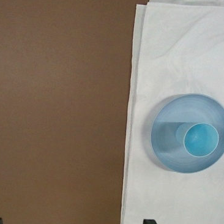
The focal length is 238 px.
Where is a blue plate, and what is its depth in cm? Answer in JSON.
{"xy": [166, 140], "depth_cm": 59.6}
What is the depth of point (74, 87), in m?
0.579
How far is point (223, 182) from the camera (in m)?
0.622
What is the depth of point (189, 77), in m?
0.569
